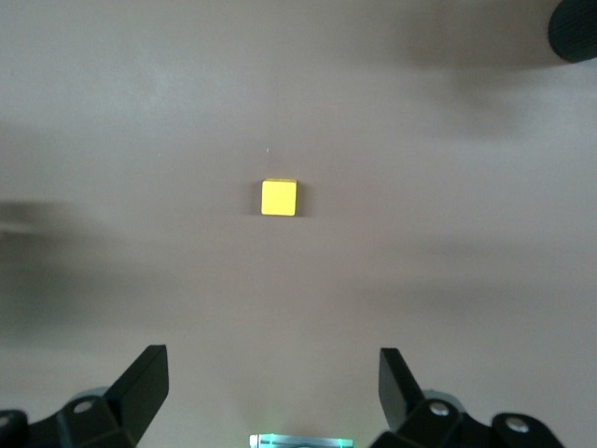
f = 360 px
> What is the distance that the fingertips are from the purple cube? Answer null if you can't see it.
null
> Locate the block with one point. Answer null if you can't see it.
[279, 198]
